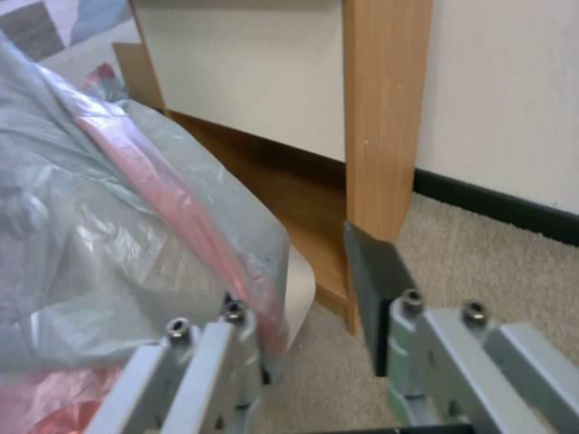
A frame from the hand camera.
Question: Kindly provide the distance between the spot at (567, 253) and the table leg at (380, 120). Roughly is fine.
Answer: About 49 centimeters.

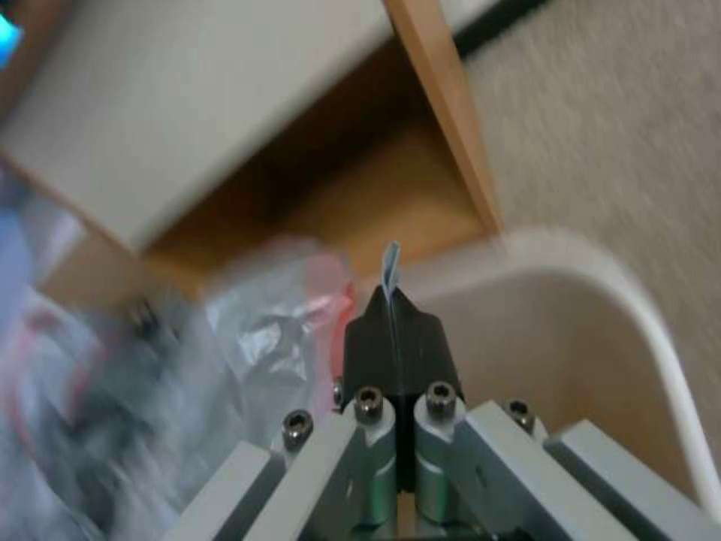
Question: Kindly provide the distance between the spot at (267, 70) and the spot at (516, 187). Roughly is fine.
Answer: About 38 centimeters.

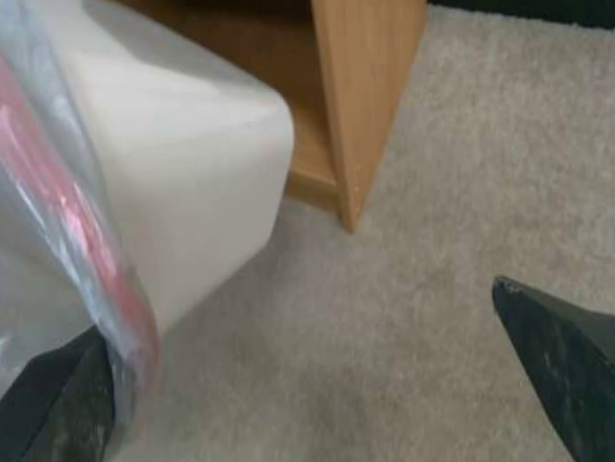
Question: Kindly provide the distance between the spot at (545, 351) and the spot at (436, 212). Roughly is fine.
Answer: About 49 centimeters.

